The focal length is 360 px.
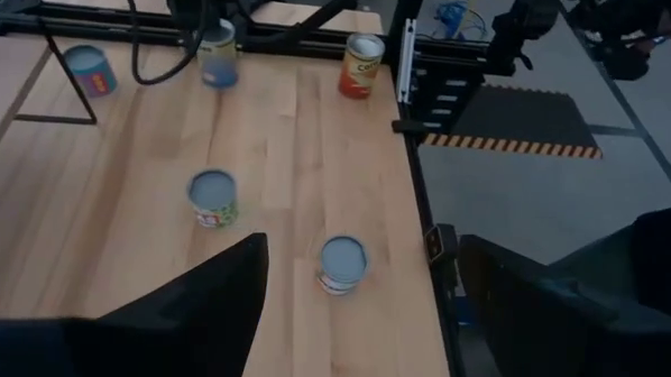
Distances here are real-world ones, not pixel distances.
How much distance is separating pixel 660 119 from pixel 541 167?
1.09 m

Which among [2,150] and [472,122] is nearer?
[2,150]

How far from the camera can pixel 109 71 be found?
0.61m

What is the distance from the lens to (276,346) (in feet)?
1.46

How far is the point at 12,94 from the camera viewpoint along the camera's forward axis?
40.7cm

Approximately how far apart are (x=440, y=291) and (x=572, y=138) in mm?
1966

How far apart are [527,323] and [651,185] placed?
2.52 m

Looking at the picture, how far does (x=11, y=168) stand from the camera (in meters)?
0.52

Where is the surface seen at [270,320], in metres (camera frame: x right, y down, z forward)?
(-0.082, 0.168, 0.461)

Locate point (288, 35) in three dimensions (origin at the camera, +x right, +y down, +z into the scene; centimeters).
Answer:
(-9.1, -30.0, 71.2)

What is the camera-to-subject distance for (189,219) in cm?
51.8

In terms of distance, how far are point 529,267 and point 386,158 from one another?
556 millimetres

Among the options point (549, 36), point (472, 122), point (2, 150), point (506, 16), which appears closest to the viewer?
point (2, 150)

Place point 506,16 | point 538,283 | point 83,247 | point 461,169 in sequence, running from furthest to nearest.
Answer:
1. point 461,169
2. point 506,16
3. point 83,247
4. point 538,283

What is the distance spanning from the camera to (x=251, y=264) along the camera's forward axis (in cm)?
8.7

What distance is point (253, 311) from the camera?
0.299 feet

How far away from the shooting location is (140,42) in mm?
695

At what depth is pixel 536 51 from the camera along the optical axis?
8.226ft

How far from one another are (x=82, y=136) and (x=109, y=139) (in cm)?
4.1

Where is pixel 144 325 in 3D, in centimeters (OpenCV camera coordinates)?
(-2.9, 2.1, 5.4)

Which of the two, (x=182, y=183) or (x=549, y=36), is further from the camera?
(x=549, y=36)

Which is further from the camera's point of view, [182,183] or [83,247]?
[182,183]

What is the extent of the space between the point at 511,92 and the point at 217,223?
2163 millimetres
